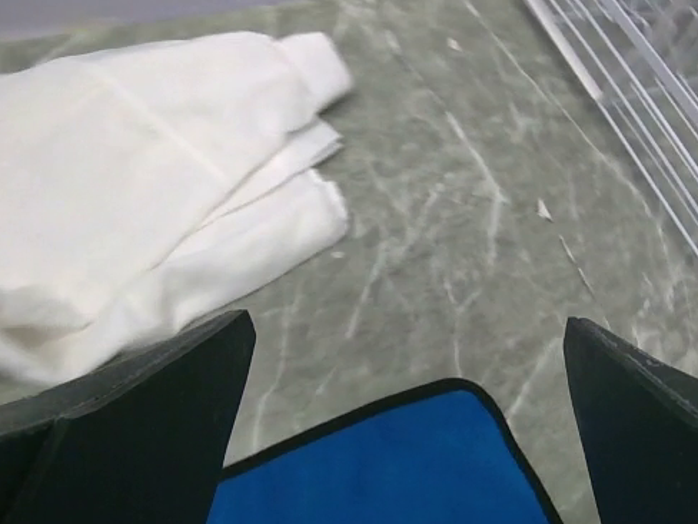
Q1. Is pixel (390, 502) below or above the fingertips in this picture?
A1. Below.

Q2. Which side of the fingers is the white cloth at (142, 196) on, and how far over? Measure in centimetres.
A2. 20.4 cm to the left.

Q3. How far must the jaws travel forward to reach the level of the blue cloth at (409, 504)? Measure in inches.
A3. 1.0 in.

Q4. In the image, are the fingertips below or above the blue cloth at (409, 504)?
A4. Above.

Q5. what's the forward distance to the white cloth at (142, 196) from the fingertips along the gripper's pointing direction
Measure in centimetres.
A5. 20.8 cm.

